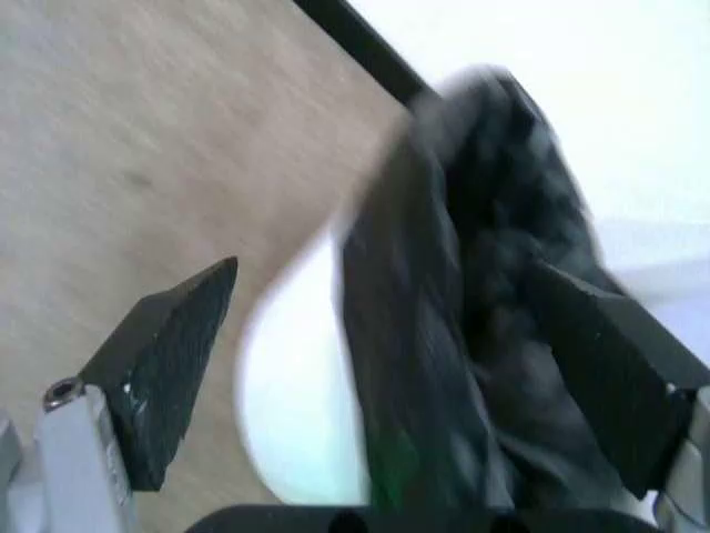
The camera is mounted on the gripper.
Operator: distance from camera to the spot at pixel (259,275)?
a. 423 mm
b. 250 mm
c. 147 mm
d. 87 mm
Robot: a
Operator: farther from camera: the spot at pixel (158,264) than the spot at pixel (316,28)?
a. Yes
b. No
Robot: b
Operator: Has the spot at pixel (10,238) got more than 600 mm of space between it and the camera?
a. Yes
b. No
Robot: b
Operator: how far between the spot at pixel (10,238) and the spot at pixel (259,275)
a. 21 mm
b. 100 mm
c. 219 mm
d. 45 mm
Robot: c
Operator: Along the viewing direction, how far away is the spot at pixel (122,284)?
a. 340 mm
b. 104 mm
c. 154 mm
d. 229 mm
Robot: a
Operator: how far away is the spot at pixel (267,460) from the camera in this shot
a. 250 mm
b. 112 mm
c. 167 mm
d. 374 mm
Robot: d
Operator: From the camera, how far is the spot at pixel (237,475)?
a. 168 mm
b. 362 mm
Robot: b
Operator: If I drew a straight line from the spot at pixel (237,475) to the spot at pixel (122,284), how long would it be?
a. 344 mm
b. 181 mm
c. 1249 mm
d. 656 mm
Robot: b
